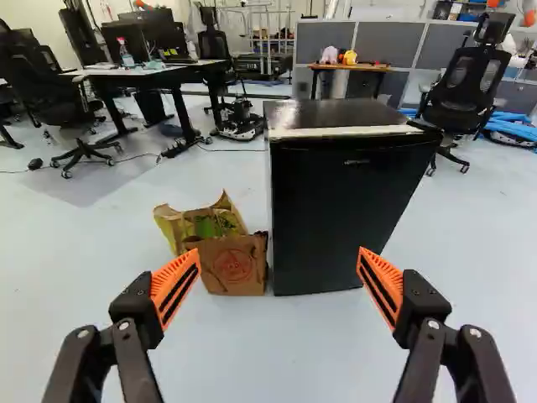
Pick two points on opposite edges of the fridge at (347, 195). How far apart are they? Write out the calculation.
Real size: about 45.2 cm
Opposite edges: (271, 197), (412, 194)
Apparent size = sqrt((412 - 271)^2 + (197 - 194)^2) = 141 px
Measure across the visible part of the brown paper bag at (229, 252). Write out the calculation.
Real size: about 56.7 cm
Opposite edges: (192, 211), (264, 292)
Apparent size = sqrt((264 - 192)^2 + (292 - 211)^2) = 108 px
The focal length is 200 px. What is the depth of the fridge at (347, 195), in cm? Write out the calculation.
Depth = focal length * real size / apparent size = 200 * 45.2 / 141 = 64.1 cm
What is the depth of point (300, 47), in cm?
279.2
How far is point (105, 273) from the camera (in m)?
1.08
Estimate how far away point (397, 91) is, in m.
2.89
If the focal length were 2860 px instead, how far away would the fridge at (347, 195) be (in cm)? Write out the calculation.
Depth = focal length * real size / apparent size = 2860 * 45.2 / 141 = 916.8 cm
